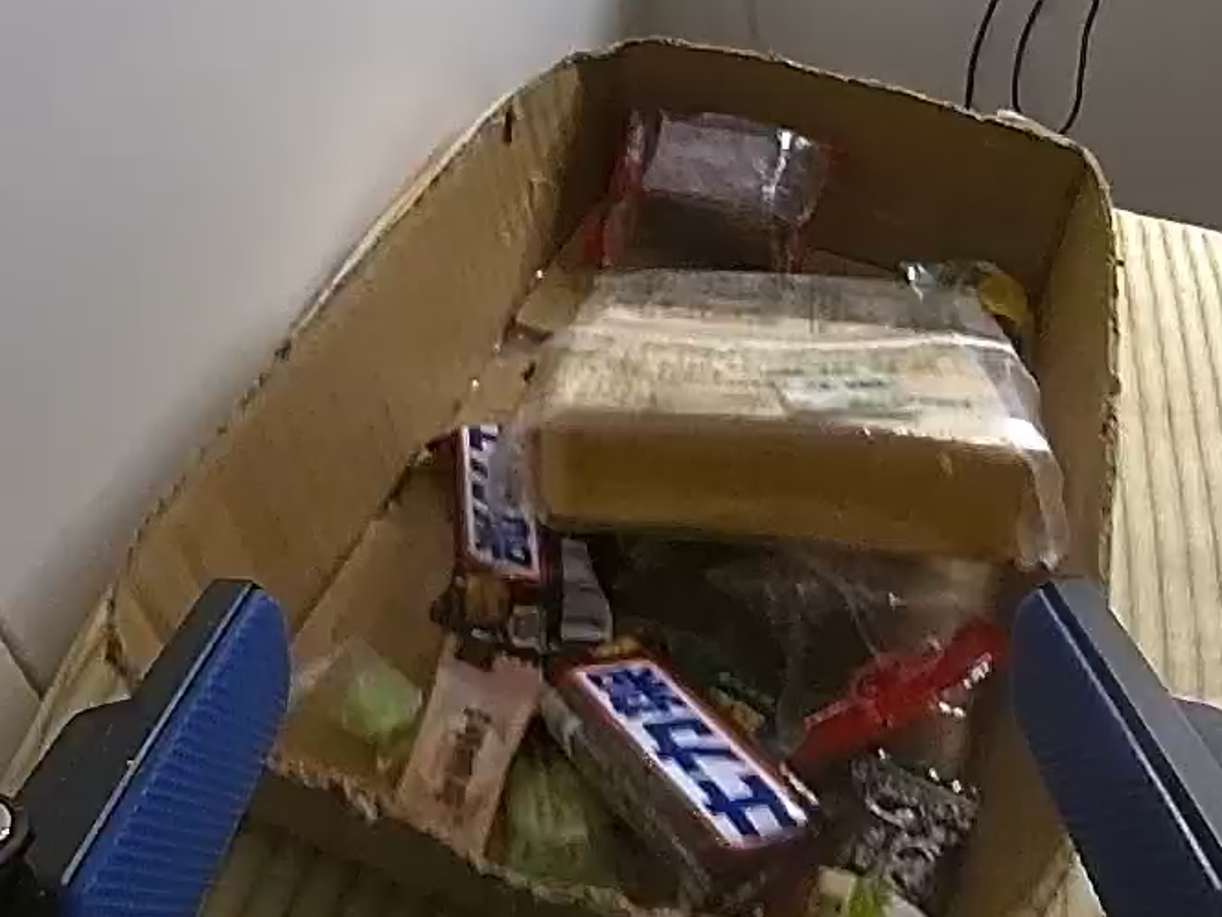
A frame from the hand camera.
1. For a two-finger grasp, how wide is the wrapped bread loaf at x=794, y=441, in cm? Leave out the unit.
11.0
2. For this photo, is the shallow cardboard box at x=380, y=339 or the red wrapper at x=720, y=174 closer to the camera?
shallow cardboard box
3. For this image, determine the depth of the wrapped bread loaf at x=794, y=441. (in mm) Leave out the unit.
234
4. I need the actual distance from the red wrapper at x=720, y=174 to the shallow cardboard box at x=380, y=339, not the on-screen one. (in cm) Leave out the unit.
12.4
